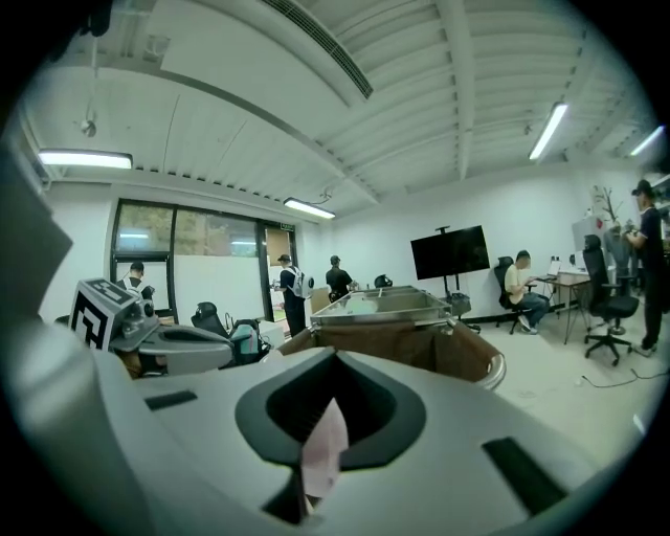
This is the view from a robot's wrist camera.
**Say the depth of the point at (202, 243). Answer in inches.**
92.2 in.

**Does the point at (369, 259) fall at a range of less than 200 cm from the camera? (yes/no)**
No.

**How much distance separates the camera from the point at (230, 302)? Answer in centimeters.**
264.2 cm.

